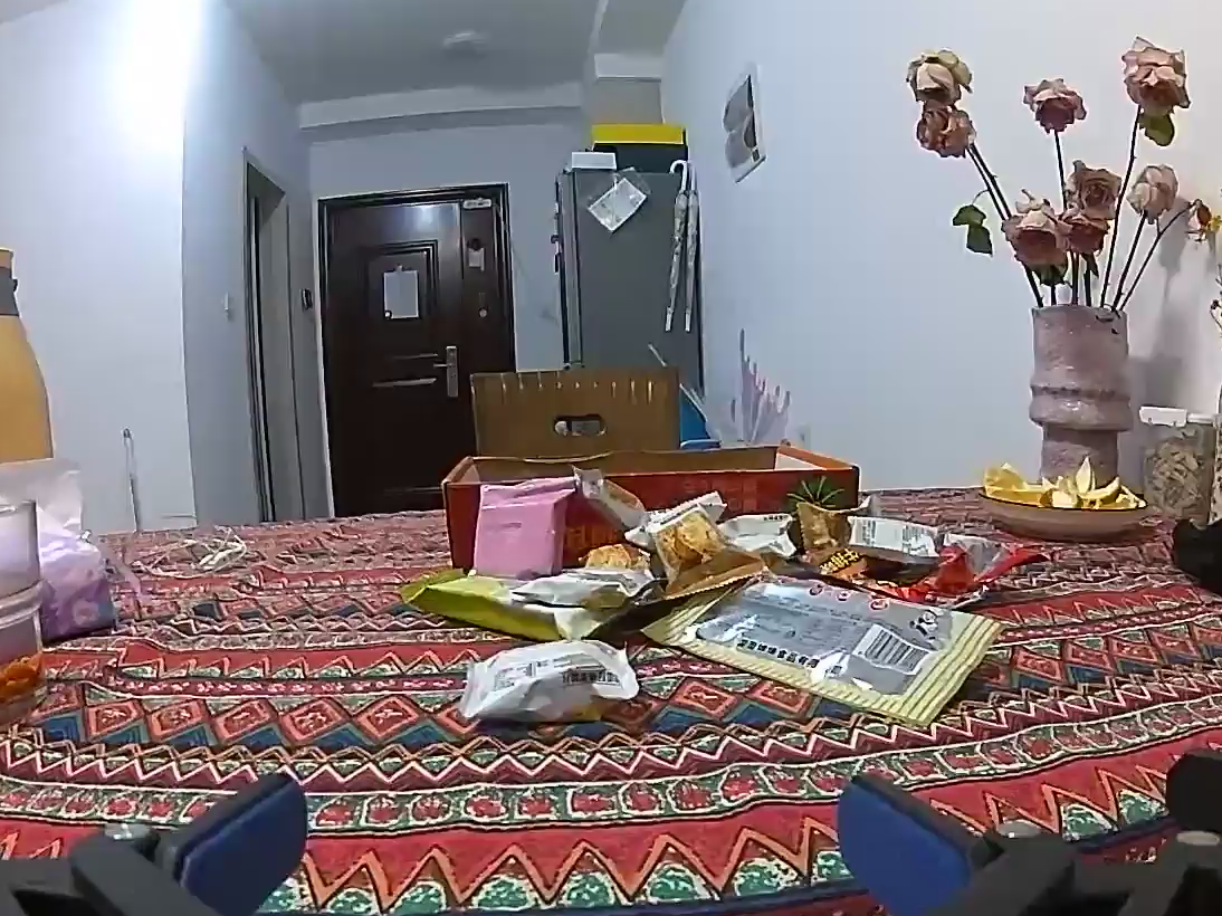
From one end to the other, the small white packet is roughly 0.072 meters.
Between the small white packet and the worktop, the one that lies farther from the camera is the small white packet.
